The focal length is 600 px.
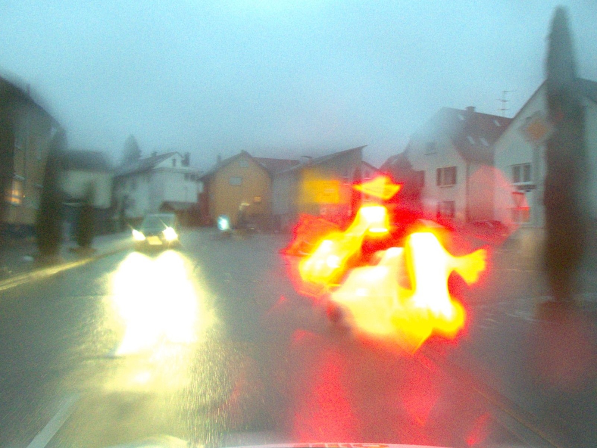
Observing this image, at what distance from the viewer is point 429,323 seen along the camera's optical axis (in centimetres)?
821

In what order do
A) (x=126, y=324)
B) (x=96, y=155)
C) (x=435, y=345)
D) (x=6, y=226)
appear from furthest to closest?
(x=96, y=155) → (x=6, y=226) → (x=126, y=324) → (x=435, y=345)

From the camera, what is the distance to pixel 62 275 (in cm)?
1991

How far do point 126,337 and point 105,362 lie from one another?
1164 mm

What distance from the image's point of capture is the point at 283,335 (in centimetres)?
797

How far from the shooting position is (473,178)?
47.0 metres

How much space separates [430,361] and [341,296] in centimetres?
199

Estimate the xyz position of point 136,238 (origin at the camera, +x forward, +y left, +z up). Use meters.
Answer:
(26.18, 6.99, -0.60)

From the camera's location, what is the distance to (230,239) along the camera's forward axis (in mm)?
37607

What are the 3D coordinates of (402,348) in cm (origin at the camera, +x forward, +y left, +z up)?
(750, -130, -148)

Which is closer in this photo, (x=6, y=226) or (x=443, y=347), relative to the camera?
(x=443, y=347)

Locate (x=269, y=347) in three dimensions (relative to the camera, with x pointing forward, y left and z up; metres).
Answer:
(7.17, 0.34, -1.40)

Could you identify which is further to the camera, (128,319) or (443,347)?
(128,319)

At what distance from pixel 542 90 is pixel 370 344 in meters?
36.9

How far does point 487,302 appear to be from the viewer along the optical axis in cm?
1110

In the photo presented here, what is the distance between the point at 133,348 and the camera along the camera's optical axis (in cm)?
714

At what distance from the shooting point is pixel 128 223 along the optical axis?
25875mm

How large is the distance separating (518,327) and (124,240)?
20.7m

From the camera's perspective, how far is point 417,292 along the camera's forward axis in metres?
8.17

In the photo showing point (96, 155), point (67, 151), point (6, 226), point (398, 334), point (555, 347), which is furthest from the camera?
point (96, 155)

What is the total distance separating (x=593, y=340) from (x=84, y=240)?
21384mm

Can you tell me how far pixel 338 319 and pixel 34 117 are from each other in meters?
26.7

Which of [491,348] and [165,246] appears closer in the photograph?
[491,348]
